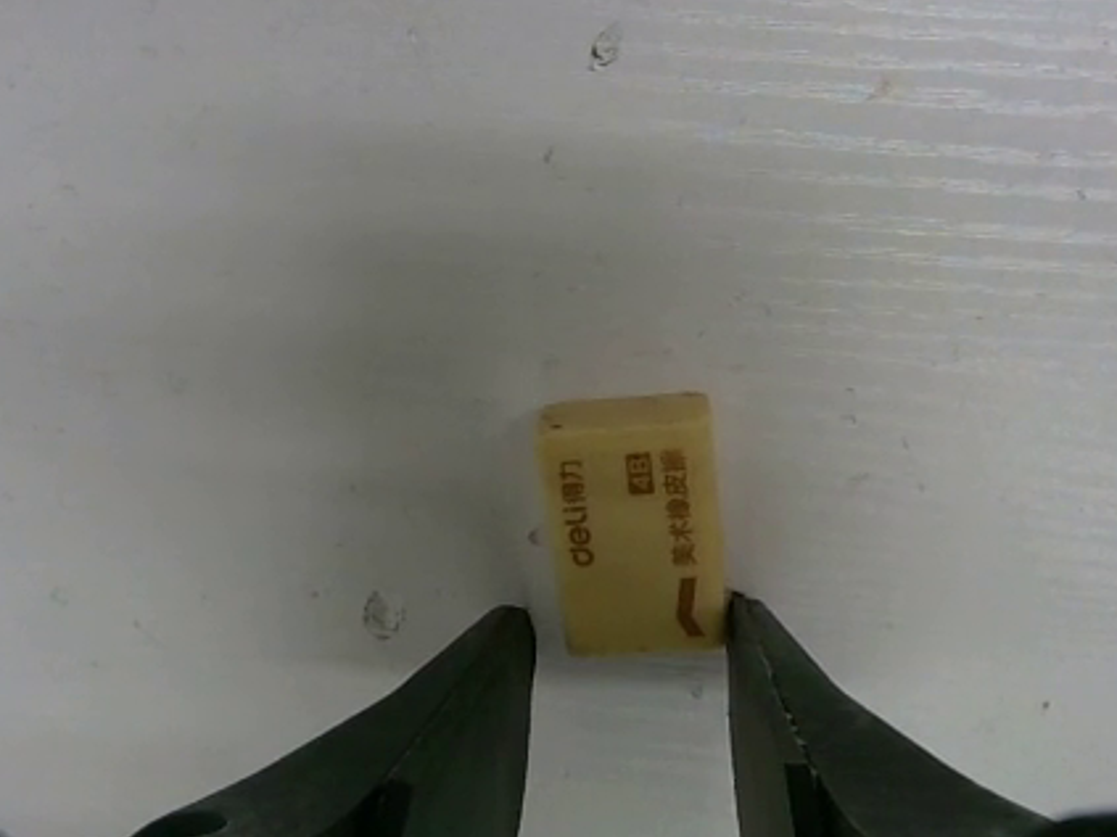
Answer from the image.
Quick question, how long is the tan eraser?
0.036m

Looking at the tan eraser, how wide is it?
0.022m

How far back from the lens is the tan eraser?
0.136m

